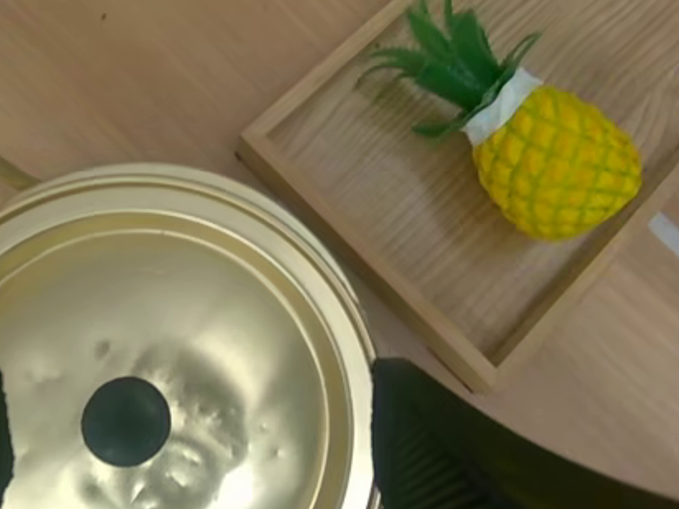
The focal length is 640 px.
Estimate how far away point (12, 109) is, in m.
0.298
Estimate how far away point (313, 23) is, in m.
0.324
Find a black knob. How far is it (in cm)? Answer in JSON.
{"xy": [124, 420], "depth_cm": 19.9}
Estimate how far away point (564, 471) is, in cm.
7.2
